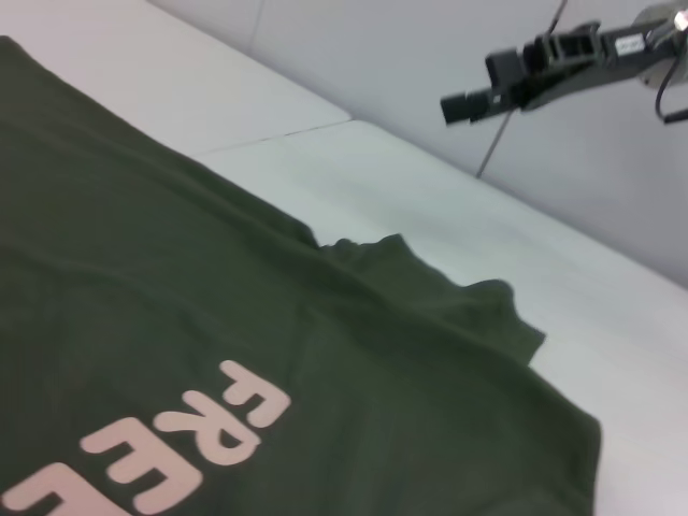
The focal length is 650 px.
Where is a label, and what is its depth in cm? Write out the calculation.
Location: (631, 43)
Edges: (616, 48), (644, 42)
Apparent span = sqrt((644 - 616)^2 + (48 - 42)^2) = 29 px
Physical span ≈ 2.2 cm
Depth = focal length * physical span / apparent span = 650 * 2.2 / 29 = 49.3 cm
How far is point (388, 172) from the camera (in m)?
0.73
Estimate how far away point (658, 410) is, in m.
0.49
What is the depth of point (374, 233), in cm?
58.5
